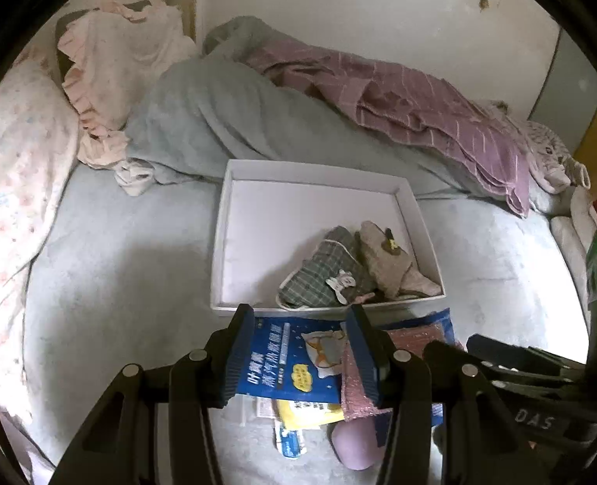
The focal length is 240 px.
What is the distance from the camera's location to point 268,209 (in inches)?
12.17

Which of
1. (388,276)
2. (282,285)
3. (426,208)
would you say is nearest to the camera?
(282,285)

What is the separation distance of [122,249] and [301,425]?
30.1 cm

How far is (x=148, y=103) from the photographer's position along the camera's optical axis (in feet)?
0.877

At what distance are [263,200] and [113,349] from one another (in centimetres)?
26.9

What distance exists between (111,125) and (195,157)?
0.360 metres

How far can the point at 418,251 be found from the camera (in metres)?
0.307

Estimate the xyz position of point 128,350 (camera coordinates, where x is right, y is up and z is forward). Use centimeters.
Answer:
(-18.6, -11.6, 19.3)

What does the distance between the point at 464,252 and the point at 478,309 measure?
0.105m

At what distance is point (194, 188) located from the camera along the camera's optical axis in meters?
0.340

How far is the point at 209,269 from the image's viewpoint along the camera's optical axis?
26.6 cm

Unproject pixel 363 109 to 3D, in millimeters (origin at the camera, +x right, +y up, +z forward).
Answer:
(99, 203, 315)

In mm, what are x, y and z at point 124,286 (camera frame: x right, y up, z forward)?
(-214, -53, 234)

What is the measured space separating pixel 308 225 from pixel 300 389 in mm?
198

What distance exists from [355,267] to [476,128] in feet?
1.452

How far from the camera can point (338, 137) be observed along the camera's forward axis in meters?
0.317

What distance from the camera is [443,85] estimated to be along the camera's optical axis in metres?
0.695

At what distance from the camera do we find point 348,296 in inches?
8.51

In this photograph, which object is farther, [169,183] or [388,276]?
[169,183]

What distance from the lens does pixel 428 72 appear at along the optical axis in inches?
31.23

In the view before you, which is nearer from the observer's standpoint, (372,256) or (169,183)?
(372,256)

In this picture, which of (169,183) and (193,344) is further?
(169,183)

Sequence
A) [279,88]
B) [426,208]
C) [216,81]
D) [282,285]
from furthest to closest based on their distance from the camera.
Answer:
[426,208]
[279,88]
[216,81]
[282,285]
